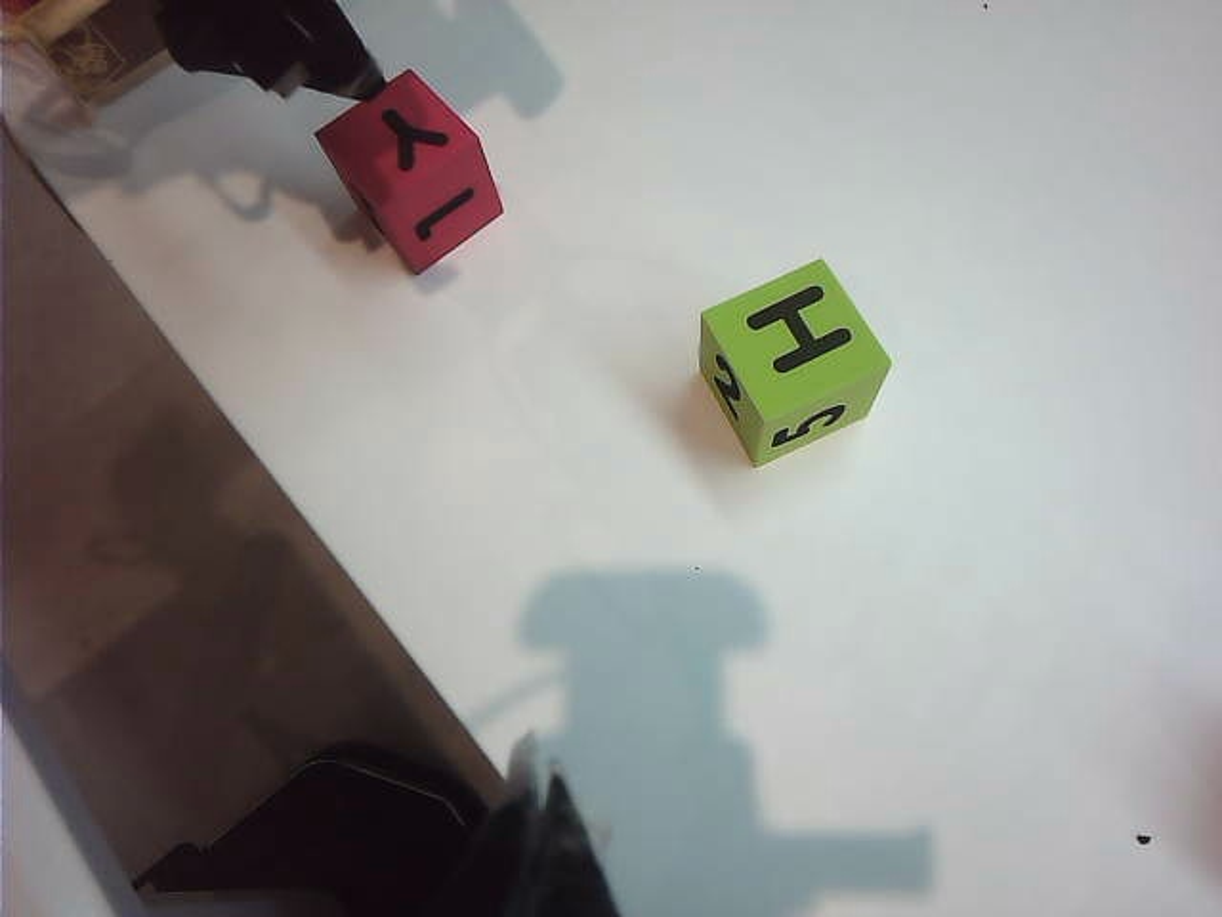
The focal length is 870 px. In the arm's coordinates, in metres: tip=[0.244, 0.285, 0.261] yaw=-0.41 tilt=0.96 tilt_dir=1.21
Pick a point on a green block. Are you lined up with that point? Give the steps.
Green block: pixel (793, 363)
Where the gripper would land if lowered straight down: (640, 818)
Error right in the picture ≈ 0.055 m
Error up in the picture ≈ 0.152 m
Picture right, in the arm's axes = (cos(yaw), sin(yaw)) = (cos(-0.41), sin(-0.41)) = (0.917, -0.399)
Picture up, in the arm's axes = (-sin(yaw), cos(yaw)) = (0.399, 0.917)
Move = error right × picture right + error up × picture up = 0.055 × (0.917, -0.399) + 0.152 × (0.399, 0.917) = (0.111, 0.117) m
Goal = tip + move = (0.244, 0.285) + (0.111, 0.117) = (0.355, 0.402) m
Length of the move = √(0.111² + 0.117²) = 0.161 m
Lined up (within 0.02 m)? 0.161 ≥ 0.02, so no
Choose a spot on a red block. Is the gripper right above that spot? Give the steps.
Red block: pixel (409, 169)
Where the gripper would land if lowered straight down: (640, 818)
Error right in the picture ≈ -0.096 m
Error up in the picture ≈ 0.240 m
Picture right, in the arm's axes = (cos(yaw), sin(yaw)) = (cos(-0.41), sin(-0.41)) = (0.917, -0.399)
Picture up, in the arm's axes = (-sin(yaw), cos(yaw)) = (0.399, 0.917)
Move = error right × picture right + error up × picture up = -0.096 × (0.917, -0.399) + 0.240 × (0.399, 0.917) = (0.008, 0.258) m
Goal = tip + move = (0.244, 0.285) + (0.008, 0.258) = (0.252, 0.543) m
Length of the move = √(0.008² + 0.258²) = 0.258 m
Lined up (within 0.02 m)? 0.258 ≥ 0.02, so no
